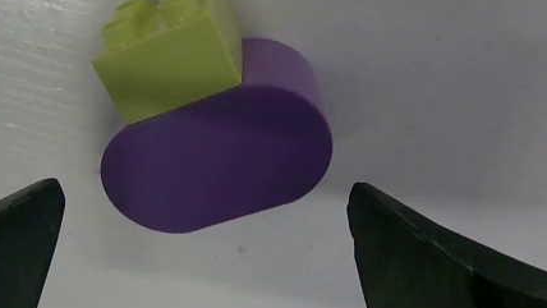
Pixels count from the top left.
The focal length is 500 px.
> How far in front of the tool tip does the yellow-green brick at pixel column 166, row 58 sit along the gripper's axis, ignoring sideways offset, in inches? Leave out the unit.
0.3
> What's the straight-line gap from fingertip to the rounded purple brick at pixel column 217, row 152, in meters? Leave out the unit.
0.023
